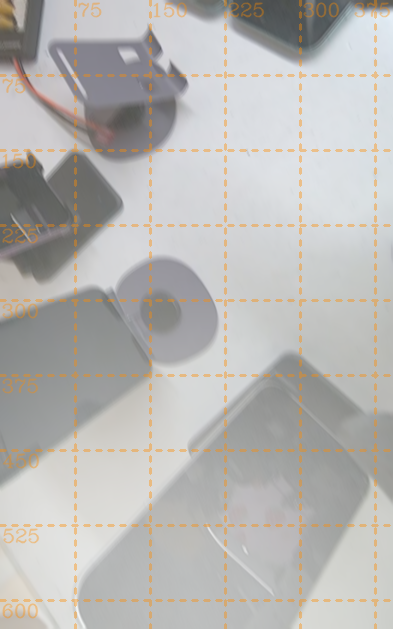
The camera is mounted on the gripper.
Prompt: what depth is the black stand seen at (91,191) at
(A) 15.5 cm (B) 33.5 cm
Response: (B) 33.5 cm

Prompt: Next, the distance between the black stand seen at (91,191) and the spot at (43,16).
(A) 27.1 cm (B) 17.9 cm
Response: (B) 17.9 cm

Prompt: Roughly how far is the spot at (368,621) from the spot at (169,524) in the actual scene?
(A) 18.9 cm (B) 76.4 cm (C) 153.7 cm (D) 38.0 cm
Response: (A) 18.9 cm

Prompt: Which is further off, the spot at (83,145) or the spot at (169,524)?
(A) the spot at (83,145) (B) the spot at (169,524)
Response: (A) the spot at (83,145)

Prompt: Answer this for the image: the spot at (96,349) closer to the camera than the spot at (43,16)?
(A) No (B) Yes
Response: (B) Yes

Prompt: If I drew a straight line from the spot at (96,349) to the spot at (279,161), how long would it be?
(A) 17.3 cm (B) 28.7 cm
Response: (A) 17.3 cm

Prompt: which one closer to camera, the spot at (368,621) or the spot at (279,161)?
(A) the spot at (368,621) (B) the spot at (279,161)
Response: (B) the spot at (279,161)

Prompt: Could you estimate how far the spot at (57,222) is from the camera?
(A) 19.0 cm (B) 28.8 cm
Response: (B) 28.8 cm

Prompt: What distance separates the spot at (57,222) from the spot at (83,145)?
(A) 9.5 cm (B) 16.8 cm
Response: (A) 9.5 cm

